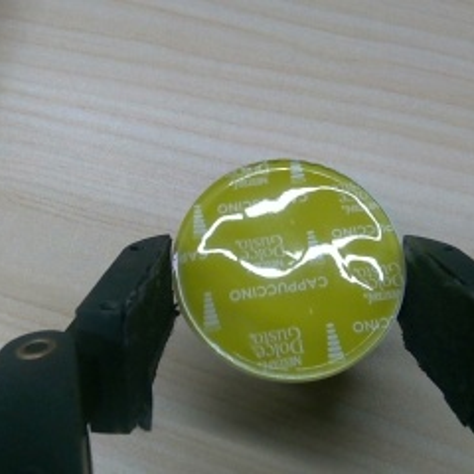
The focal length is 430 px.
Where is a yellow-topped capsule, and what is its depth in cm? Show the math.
Position in the image: (291, 269)
Opposite edges: (207, 189), (369, 351)
Size in pixels = √((369 - 207)² + (351 - 189)²) = 229 px
Physical size ≈ 4.5 cm
Distance = focal length · physical size / size in pixels = 430 · 4.5 / 229 = 8.4 cm
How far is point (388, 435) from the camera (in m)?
0.118
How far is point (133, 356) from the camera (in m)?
0.071
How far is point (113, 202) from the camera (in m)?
0.143
